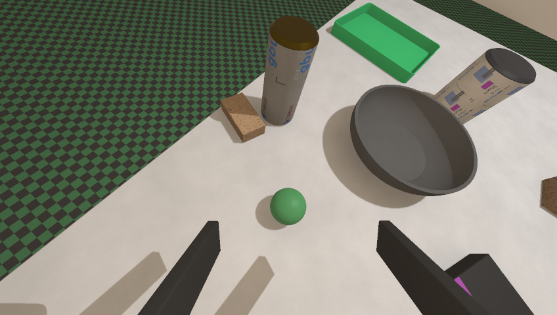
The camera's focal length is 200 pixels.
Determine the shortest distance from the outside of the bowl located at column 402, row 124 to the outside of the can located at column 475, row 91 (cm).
4.8
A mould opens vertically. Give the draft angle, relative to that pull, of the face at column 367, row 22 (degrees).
90
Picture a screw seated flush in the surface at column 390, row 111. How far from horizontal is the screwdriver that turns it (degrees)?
48
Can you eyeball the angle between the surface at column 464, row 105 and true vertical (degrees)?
0
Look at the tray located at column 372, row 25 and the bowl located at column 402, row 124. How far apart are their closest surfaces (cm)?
9.2
